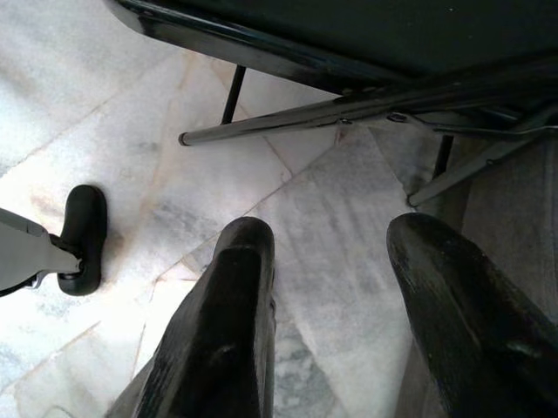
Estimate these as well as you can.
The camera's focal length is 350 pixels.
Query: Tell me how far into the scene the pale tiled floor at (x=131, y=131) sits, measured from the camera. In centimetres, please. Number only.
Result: 62.5
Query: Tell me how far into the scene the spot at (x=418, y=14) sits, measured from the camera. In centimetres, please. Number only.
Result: 22.6
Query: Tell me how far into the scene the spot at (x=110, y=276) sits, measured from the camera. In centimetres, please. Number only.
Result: 63.0
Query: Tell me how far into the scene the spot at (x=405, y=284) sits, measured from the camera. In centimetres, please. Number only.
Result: 9.3
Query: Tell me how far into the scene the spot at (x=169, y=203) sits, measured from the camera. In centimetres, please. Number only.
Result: 63.2
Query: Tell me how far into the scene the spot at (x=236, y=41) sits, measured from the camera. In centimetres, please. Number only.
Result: 23.4
